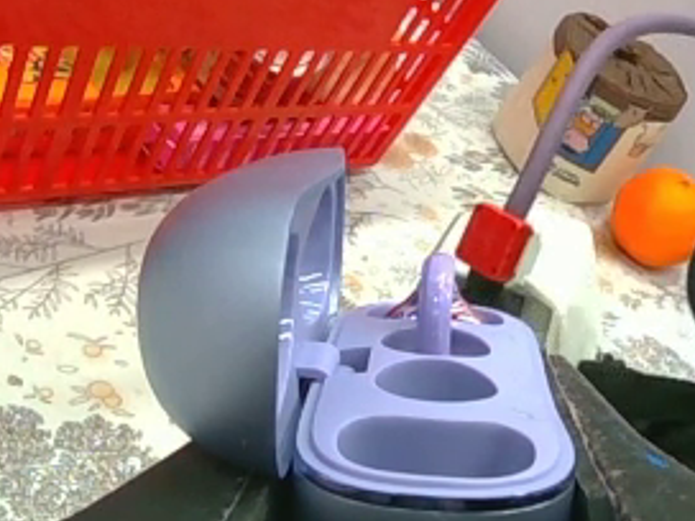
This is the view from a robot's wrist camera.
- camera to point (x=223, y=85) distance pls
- 55.0 centimetres
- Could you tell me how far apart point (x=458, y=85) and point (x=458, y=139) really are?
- 9.7 centimetres
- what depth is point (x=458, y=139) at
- 79.9 centimetres
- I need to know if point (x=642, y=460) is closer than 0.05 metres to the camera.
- no
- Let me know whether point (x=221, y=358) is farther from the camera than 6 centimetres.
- yes
